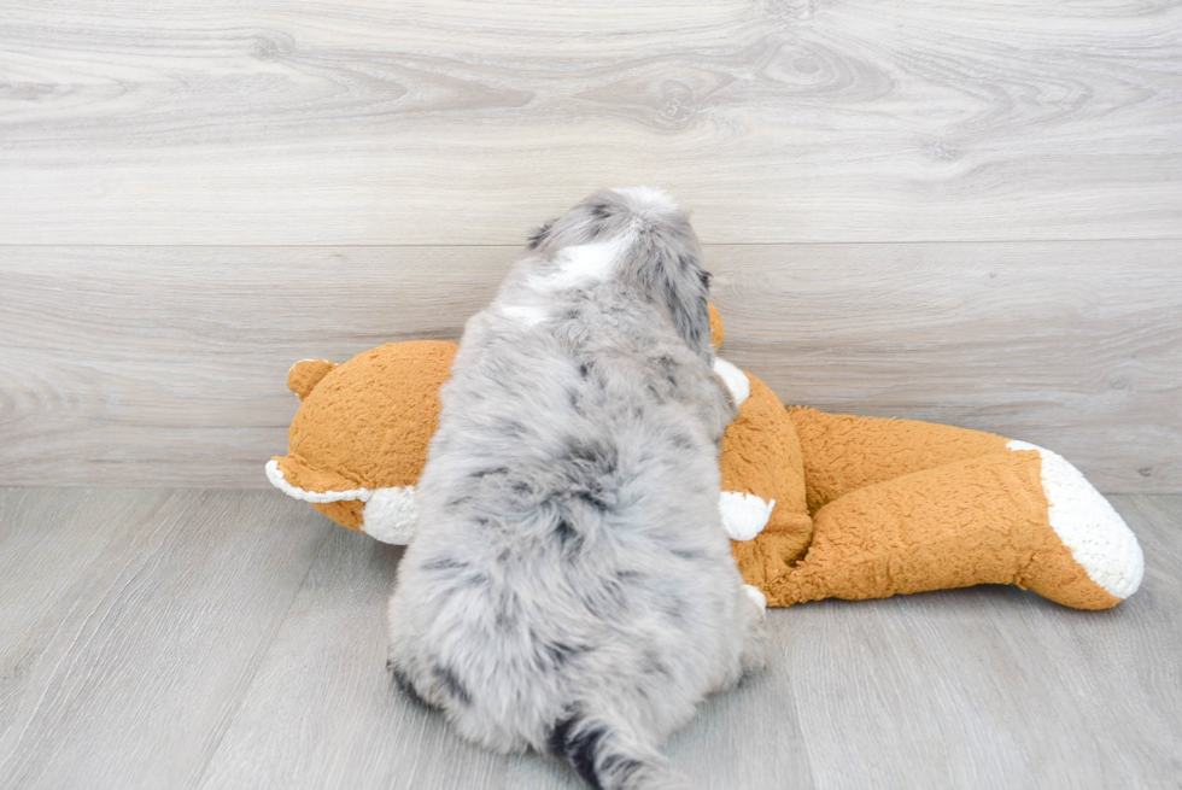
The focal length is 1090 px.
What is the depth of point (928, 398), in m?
0.831
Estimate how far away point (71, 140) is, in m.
0.783
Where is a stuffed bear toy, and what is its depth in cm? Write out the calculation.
Location: (773, 487)
Opposite edges: (291, 427), (1135, 542)
Size in pixels = sqrt((1135 - 291)**2 + (542 - 427)**2) = 852 px
Real size ~ 56.0 cm
Depth = focal length * real size / size in pixels = 1090 * 56.0 / 852 = 71.6 cm
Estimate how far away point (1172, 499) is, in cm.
84.6
